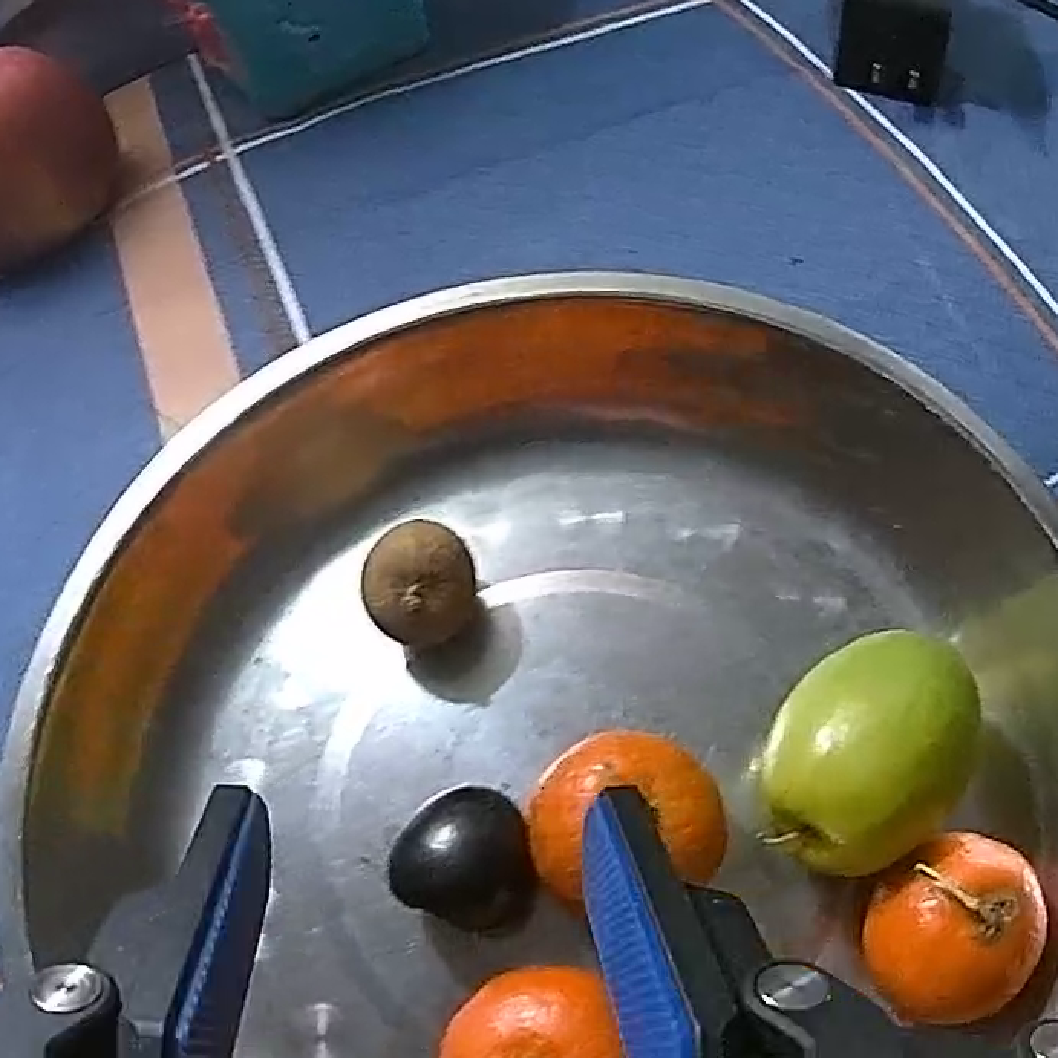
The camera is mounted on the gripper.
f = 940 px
Question: If the camera image is displayed rotated a half-turn, which side, right or left, would the black adapter be on relative to the dark plum?
a. left b. right
Answer: a

Question: Which arrow key, left or right, moves a cursor on this image from the dark plum toward the green fruit seen at (871, 749)?
a. left b. right
Answer: b

Question: If the black adapter got shoved toward the brown fruit seen at (420, 581), would it move to the right from the camera's view?
a. no b. yes
Answer: a

Question: Would the black adapter need a longer hook than the green fruit seen at (871, 749) to pull it in to the camera?
a. yes b. no
Answer: a

Question: A vertical line starts at the photo's centre and slides sideways. To cross the steel plate seen at (999, 469) before reaching a side edge, which way should it slide, left or right?
a. left b. right
Answer: b

Question: In a y-up frame laid over the photo, is the y component of the offset vector from the black adapter toward the brown fruit seen at (420, 581) negative or positive?
a. positive b. negative
Answer: b

